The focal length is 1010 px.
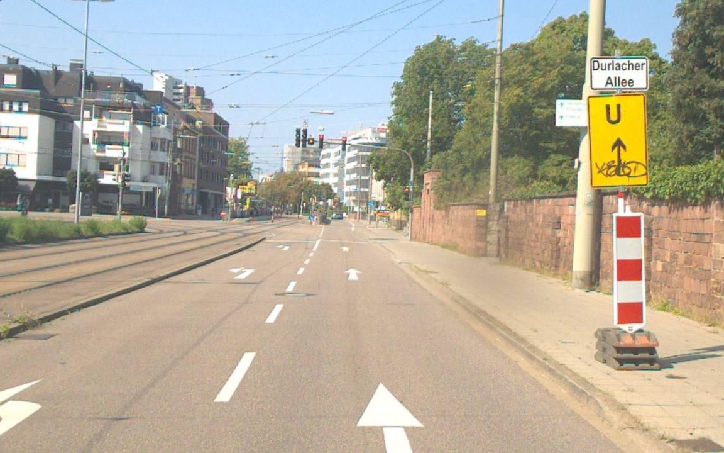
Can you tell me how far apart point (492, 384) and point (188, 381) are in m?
2.73

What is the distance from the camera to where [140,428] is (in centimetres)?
714

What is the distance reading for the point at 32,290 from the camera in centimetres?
1858

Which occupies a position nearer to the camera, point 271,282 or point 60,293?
point 60,293

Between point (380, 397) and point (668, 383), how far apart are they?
257cm

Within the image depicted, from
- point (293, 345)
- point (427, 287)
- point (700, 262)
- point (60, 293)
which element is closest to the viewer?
point (293, 345)

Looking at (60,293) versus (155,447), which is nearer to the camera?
(155,447)

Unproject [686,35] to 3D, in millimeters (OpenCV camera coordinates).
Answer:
(10002, -5612, 31098)

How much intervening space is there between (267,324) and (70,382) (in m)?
5.04

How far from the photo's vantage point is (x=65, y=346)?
449 inches

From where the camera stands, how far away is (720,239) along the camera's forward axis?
14189mm

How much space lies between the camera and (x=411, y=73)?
7326cm

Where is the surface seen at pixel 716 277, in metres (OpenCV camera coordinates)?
(4.99, 0.68, 14.23)

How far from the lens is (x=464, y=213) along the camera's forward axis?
41148 mm

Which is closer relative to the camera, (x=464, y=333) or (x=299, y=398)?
(x=299, y=398)

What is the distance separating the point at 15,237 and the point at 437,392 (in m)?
29.5

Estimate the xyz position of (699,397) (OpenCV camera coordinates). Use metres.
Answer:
(2.70, 1.31, 8.13)

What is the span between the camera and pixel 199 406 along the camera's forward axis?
7.98 m

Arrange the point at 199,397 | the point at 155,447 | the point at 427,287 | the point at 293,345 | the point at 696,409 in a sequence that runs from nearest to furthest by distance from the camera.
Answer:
the point at 155,447
the point at 696,409
the point at 199,397
the point at 293,345
the point at 427,287

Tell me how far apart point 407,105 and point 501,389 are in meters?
66.2

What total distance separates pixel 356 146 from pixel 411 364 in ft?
169

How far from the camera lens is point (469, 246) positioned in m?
38.3

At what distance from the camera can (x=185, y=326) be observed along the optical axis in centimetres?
1376
